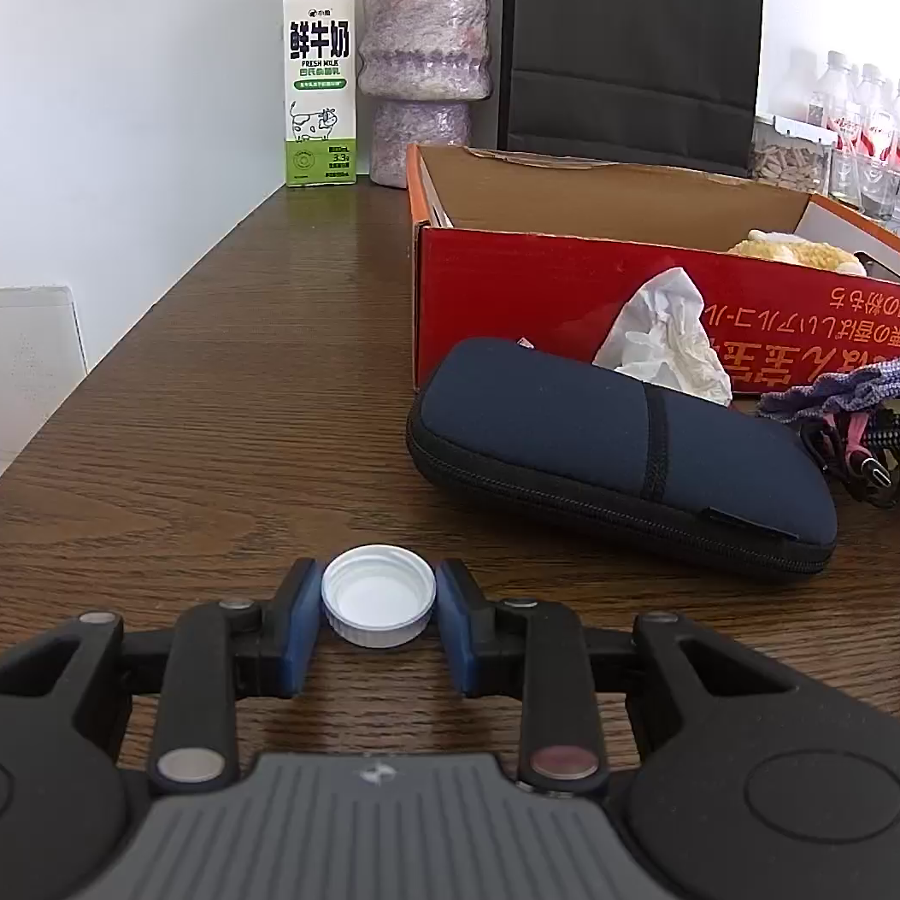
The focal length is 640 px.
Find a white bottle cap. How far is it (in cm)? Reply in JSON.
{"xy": [379, 596], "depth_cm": 15.7}
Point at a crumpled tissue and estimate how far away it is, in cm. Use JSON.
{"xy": [668, 338], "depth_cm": 22.7}
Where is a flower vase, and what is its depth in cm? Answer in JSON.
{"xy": [425, 64], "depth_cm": 53.4}
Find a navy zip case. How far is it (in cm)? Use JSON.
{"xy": [617, 449], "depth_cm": 16.8}
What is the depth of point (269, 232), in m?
0.485
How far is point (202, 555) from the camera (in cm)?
18.8
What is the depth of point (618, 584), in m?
0.177
